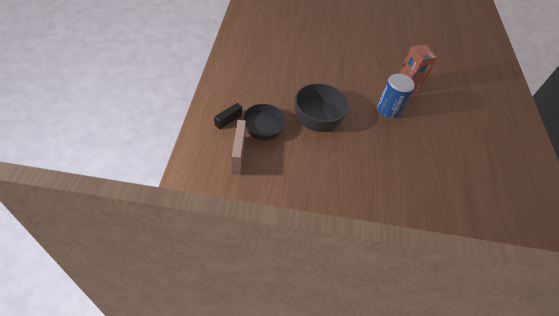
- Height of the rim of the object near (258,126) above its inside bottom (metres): 0.023
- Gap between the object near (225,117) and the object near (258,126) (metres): 0.013
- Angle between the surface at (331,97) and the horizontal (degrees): 78
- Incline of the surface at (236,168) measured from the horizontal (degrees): 90
